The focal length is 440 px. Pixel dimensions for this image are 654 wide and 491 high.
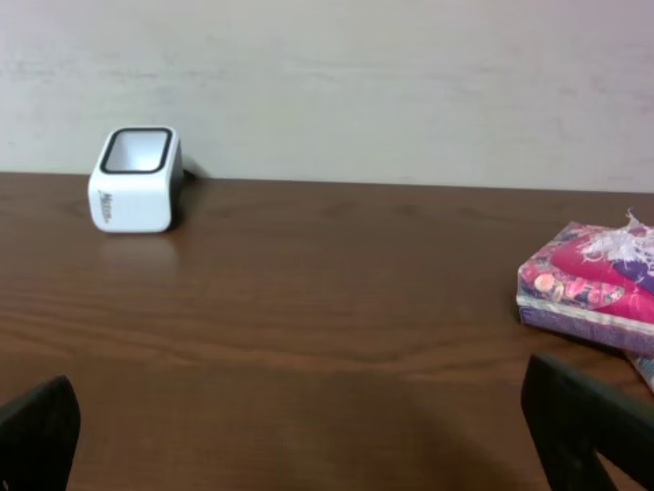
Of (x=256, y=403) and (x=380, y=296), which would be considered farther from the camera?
(x=380, y=296)

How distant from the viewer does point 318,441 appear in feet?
0.901

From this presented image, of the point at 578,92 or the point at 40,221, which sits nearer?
the point at 40,221

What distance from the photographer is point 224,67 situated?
542mm

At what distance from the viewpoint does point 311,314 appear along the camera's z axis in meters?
0.379

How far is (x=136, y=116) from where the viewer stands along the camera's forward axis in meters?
0.573

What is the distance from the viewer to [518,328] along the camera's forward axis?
14.94 inches

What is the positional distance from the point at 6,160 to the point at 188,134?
11.20 inches

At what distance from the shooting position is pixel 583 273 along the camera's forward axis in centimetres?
34.0

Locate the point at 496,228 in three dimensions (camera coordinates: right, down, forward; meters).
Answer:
(0.194, -0.020, 0.528)

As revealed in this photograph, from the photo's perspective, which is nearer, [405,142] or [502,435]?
[502,435]

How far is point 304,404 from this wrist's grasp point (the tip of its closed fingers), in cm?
21.6

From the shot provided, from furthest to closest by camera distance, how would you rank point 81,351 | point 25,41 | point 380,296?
1. point 25,41
2. point 380,296
3. point 81,351

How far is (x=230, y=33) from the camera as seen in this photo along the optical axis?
0.523 metres

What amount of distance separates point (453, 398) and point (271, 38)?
44.1cm

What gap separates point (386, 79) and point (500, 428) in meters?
0.414

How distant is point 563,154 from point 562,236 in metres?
0.248

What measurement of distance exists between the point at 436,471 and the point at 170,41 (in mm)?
531

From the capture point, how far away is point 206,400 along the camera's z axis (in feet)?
0.965

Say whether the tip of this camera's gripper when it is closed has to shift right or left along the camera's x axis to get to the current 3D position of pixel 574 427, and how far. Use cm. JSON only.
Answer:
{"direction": "right", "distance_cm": 5.4}

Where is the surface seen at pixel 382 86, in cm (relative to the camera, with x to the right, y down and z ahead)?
(6.7, -19.7, 55.4)

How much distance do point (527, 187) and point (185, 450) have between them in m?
0.544

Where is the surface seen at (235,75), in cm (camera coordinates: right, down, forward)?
(-11.6, -21.4, 54.7)

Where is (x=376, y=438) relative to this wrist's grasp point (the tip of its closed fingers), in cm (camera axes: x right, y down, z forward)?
(3.9, 8.6, 18.5)

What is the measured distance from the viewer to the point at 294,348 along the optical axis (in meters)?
0.342

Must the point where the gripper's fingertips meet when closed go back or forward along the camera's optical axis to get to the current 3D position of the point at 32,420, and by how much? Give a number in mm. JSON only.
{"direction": "back", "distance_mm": 21}

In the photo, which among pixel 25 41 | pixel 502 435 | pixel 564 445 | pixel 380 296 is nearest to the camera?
pixel 564 445
